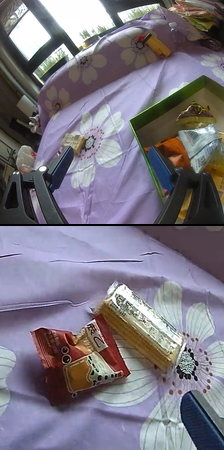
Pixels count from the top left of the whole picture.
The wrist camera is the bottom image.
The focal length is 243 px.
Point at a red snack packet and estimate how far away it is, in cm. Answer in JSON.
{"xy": [81, 363], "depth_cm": 18.9}
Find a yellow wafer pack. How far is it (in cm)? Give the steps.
Position in the image: (141, 326)
Endpoints: (106, 295), (179, 360)
Size in pixels = sqrt((179 - 106)**2 + (360 - 295)**2) = 98 px
Actual size ~ 10.7 cm
Distance from the camera = focal length * actual size / size in pixels = 243 * 10.7 / 98 = 26.5 cm
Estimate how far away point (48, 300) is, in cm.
22.8
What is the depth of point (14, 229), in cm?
27.3
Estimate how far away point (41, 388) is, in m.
0.182
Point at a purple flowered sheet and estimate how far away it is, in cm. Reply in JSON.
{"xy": [13, 255], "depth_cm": 24.3}
